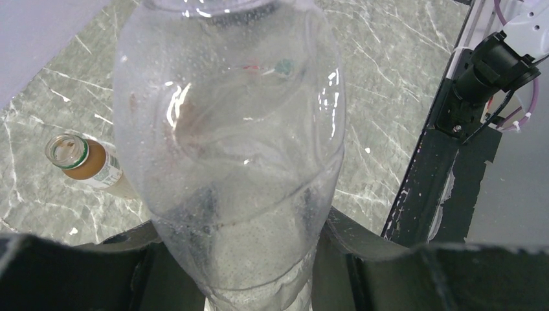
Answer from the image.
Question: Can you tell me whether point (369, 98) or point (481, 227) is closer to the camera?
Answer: point (481, 227)

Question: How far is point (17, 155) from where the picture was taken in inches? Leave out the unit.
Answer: 19.1

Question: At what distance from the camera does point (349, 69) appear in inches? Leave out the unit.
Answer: 21.6

